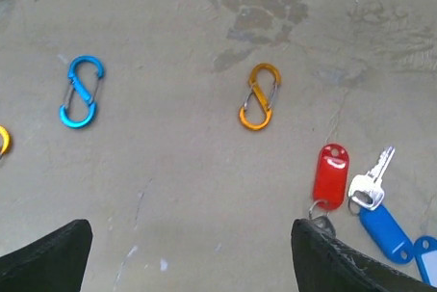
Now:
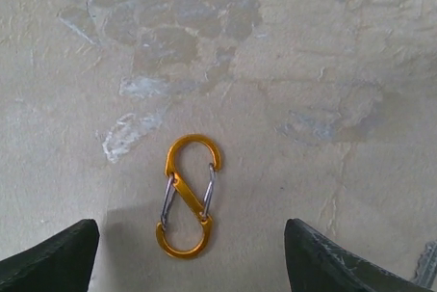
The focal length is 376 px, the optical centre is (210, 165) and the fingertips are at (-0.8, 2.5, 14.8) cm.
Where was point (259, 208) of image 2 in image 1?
[297, 112]
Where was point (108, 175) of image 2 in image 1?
[213, 78]
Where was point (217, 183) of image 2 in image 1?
[275, 93]
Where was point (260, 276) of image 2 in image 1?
[293, 150]
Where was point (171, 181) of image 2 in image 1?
[252, 86]
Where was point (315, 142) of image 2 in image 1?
[329, 83]
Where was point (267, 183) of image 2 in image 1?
[302, 99]
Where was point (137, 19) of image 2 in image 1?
[240, 0]
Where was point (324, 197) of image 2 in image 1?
[332, 113]
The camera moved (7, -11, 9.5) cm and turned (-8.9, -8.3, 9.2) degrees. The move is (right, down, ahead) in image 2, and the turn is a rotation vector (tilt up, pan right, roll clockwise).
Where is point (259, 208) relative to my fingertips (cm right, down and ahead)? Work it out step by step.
In image 1: (297, 112)
Lens distortion: small
Without the rotation = (297, 112) rotated by (8.9, 8.3, -9.2) degrees = (346, 28)
Shift in y = 28 - 208 = -180 px
Pixels from centre = 28 - 165 = -137 px
Depth = (focal length * move down - pixels from centre * move ahead) / shift = (376 * (-11) - (-137) * 9.5) / (-180) = (-4136 - (-1301.5)) / (-180) = -2834.5 / (-180) = 15.7 cm
Right of the camera = (x - centre x) * depth / focal length = (259 - 210) * 15.7 / 376 = 2.0 cm
Down from the camera = (y - centre y) * depth / focal length = (208 - 165) * 15.7 / 376 = 1.8 cm
Offset = (right, down, depth) - fingertips = (2.0, 1.8, 15.7) - (-0.8, 2.5, 14.8) = (2.8, -0.7, 0.9) cm
Between the fingers? maybe
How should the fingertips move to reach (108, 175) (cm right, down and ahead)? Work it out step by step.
In image 1: (213, 78)
Lens distortion: small
Without the rotation = (213, 78) rotated by (8.9, 8.3, -9.2) degrees = (250, 9)
Shift in y = 9 - 175 = -166 px
Pixels from centre = 9 - 165 = -156 px
Depth = (focal length * move down - pixels from centre * move ahead) / shift = (376 * (-11) - (-156) * 9.5) / (-166) = (-4136 - (-1482)) / (-166) = -2654 / (-166) = 16.0 cm
Right of the camera = (x - centre x) * depth / focal length = (108 - 210) * 16.0 / 376 = -4.3 cm
Down from the camera = (y - centre y) * depth / focal length = (175 - 165) * 16.0 / 376 = 0.4 cm
Offset = (right, down, depth) - fingertips = (-4.3, 0.4, 16.0) - (-0.8, 2.5, 14.8) = (-3.5, -2.1, 1.2) cm
Between the fingers? no
